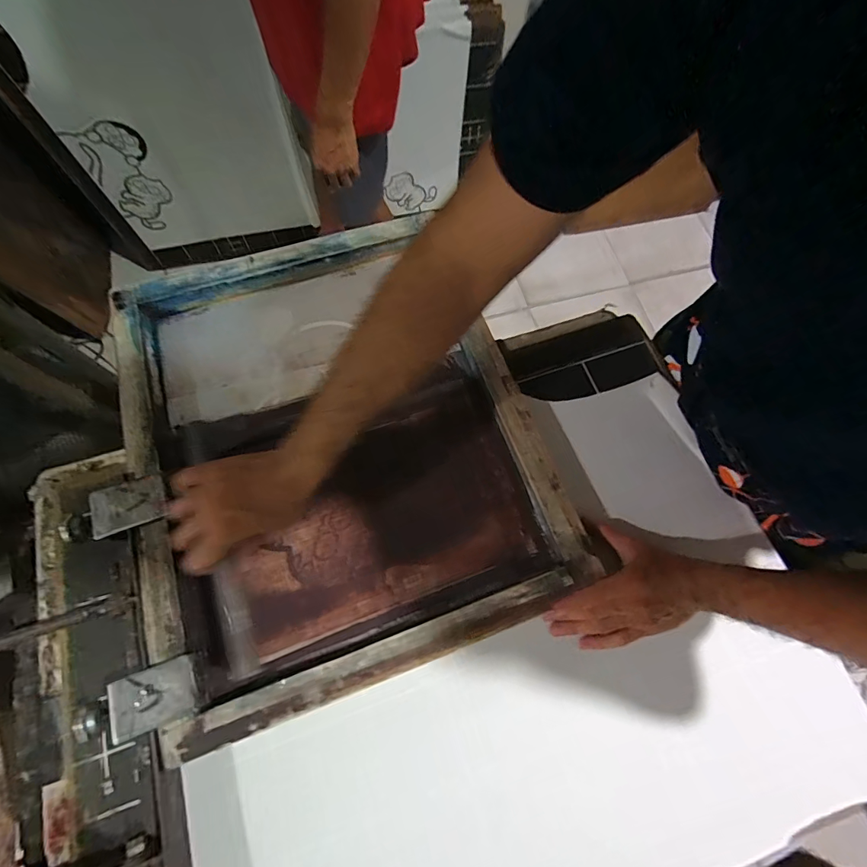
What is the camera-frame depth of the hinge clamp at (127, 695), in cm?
40.3
